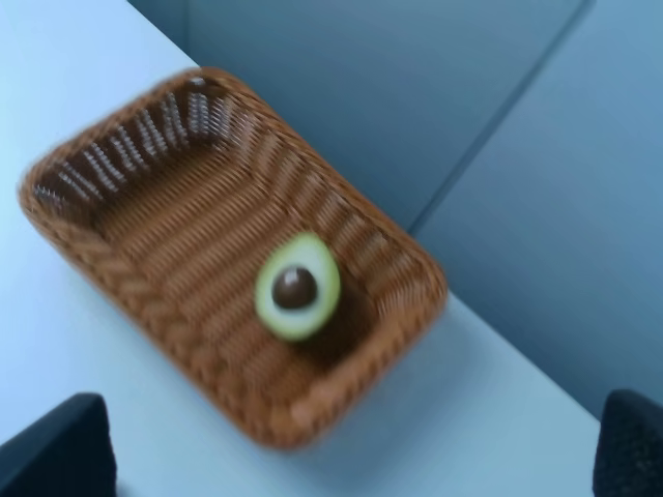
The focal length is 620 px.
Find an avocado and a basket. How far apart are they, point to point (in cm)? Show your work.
Avocado: at (297, 287), depth ≈ 45.8 cm
Basket: at (115, 269), depth ≈ 45.2 cm
Difference across the image ≈ 13.1 cm
Depth difference = 45.8 - 45.2 = 0.6 cm
Total distance = √(difference across the image² + depth difference²) = √(13.1² + 0.6²) = 13.1 cm
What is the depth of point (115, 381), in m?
0.463
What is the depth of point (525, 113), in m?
0.525
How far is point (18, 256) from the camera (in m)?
0.487
